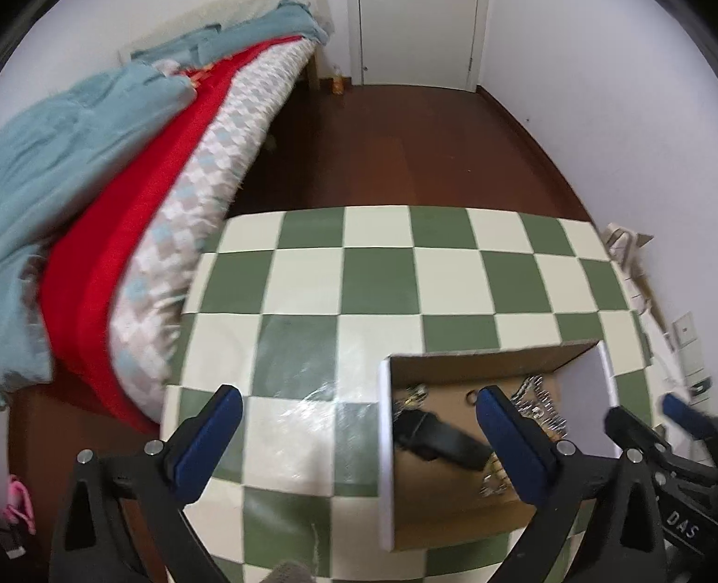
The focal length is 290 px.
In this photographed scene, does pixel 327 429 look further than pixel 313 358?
No

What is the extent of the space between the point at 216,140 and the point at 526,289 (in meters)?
0.56

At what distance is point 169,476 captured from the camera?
54 millimetres

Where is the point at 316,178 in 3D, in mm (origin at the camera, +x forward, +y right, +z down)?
(1051, -166, -446)

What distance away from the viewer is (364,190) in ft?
3.28

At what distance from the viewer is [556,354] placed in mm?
176

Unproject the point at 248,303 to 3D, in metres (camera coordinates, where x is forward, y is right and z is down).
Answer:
(0.267, -0.109, 0.011)

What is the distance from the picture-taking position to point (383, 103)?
1463mm

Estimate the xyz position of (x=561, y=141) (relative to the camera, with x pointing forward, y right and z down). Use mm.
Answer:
(928, 923, -698)

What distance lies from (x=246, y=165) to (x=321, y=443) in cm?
48.9

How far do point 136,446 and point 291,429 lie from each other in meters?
0.74

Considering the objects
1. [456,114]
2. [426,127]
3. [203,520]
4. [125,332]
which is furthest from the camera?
[456,114]

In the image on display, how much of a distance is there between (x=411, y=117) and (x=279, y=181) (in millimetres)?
851

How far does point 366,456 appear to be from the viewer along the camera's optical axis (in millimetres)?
193

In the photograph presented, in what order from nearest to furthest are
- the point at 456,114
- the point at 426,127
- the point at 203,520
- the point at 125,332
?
the point at 203,520 → the point at 125,332 → the point at 426,127 → the point at 456,114

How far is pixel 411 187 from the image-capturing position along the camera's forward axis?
1.01 m

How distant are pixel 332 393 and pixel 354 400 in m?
0.02

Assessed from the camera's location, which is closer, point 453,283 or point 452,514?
point 452,514

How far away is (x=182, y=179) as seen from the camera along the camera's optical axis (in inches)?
14.39

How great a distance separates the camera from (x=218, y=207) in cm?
39.1

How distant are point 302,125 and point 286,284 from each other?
1390mm

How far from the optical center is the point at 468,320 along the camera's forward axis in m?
0.25

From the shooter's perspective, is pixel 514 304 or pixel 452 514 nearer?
pixel 452 514
